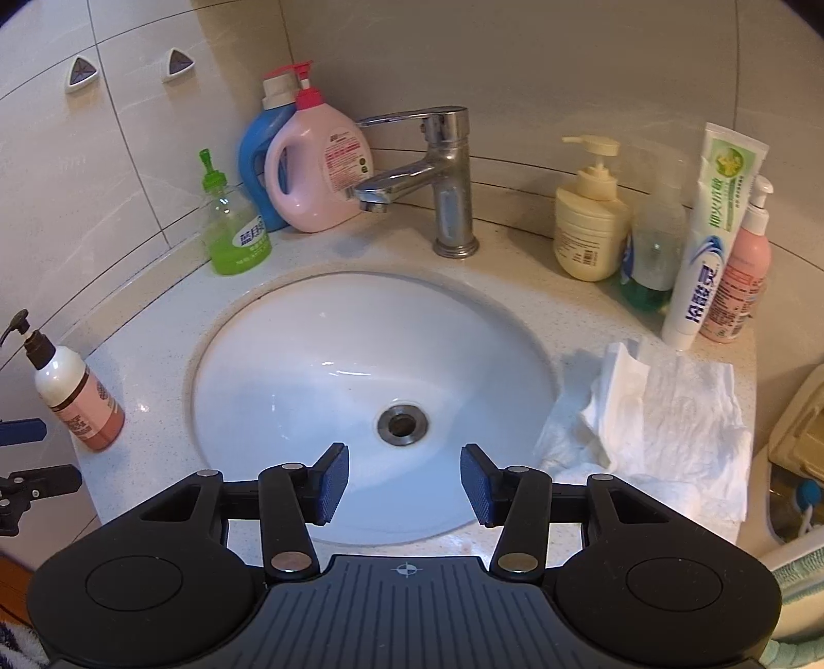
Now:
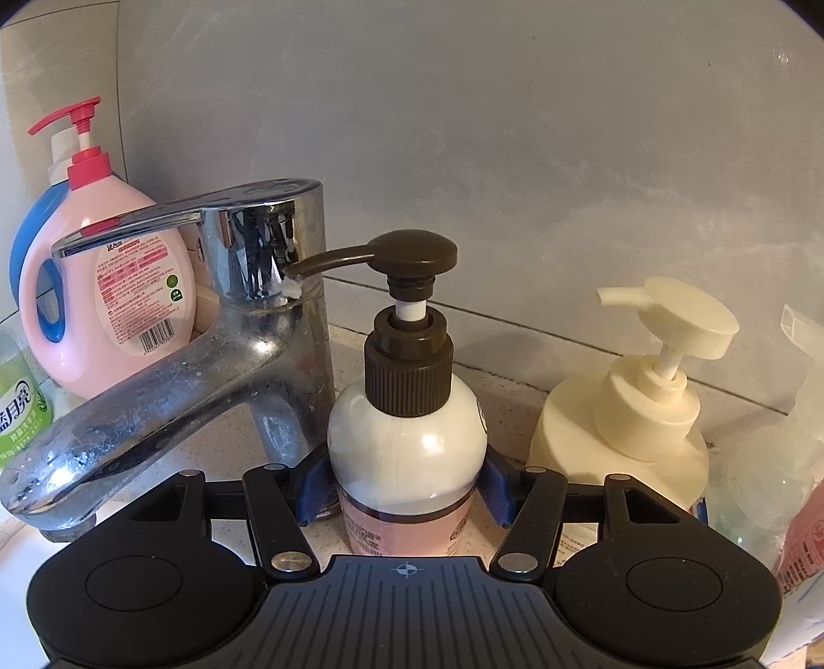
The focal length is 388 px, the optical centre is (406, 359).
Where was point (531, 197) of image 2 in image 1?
[549, 112]
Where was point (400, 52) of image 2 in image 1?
[488, 51]
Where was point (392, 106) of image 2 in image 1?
[487, 75]
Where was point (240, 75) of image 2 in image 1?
[401, 53]
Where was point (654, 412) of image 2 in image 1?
[593, 179]
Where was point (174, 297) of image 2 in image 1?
[363, 170]
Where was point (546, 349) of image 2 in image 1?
[566, 180]
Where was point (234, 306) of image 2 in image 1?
[438, 148]
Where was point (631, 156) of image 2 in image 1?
[588, 92]
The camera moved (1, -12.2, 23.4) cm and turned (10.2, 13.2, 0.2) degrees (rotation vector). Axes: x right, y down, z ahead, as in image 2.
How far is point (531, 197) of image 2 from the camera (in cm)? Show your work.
In image 1: (549, 112)
Lens distortion: too large to triangulate
Depth by eye ~ 15.8 cm
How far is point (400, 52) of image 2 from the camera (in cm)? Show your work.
In image 1: (488, 51)
Lens distortion: too large to triangulate
Depth by eye ~ 14.4 cm
